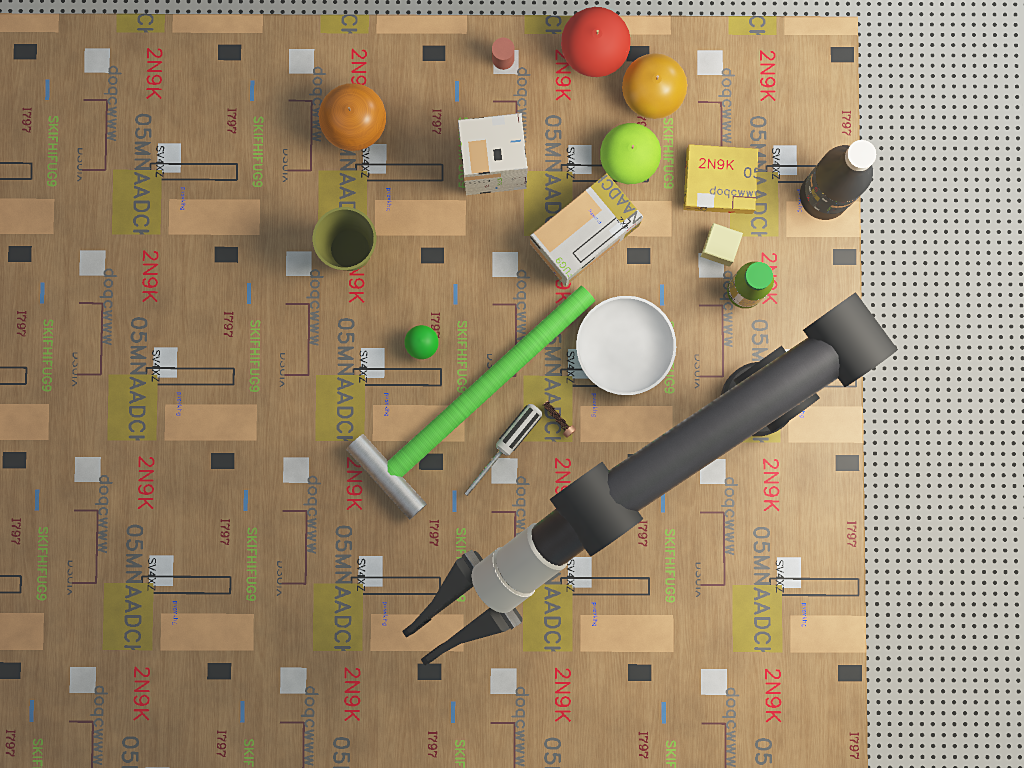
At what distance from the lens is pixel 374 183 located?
2.193m

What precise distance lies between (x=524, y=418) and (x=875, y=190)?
0.949 m

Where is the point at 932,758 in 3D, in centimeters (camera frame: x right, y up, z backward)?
(62.9, -56.0, -277.3)

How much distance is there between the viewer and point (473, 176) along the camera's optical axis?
2.084 meters

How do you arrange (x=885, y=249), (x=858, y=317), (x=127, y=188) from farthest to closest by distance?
(x=885, y=249), (x=127, y=188), (x=858, y=317)

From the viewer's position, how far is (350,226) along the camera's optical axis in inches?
85.42

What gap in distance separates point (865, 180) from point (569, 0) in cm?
96.5

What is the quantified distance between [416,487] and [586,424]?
21.2 centimetres

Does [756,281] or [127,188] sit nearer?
[756,281]

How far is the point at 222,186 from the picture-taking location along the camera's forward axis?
2192mm

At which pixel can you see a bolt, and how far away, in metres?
(559, 420), 2.158 metres

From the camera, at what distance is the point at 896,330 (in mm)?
2828

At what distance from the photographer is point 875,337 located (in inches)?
70.93

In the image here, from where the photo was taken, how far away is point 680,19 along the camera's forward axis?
2210mm

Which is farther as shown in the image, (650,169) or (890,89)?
(890,89)

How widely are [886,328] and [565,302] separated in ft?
2.759

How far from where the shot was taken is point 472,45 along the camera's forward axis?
2207 mm

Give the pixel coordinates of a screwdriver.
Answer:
(511,438)

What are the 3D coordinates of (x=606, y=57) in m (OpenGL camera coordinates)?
(0.109, 0.377, -2.139)
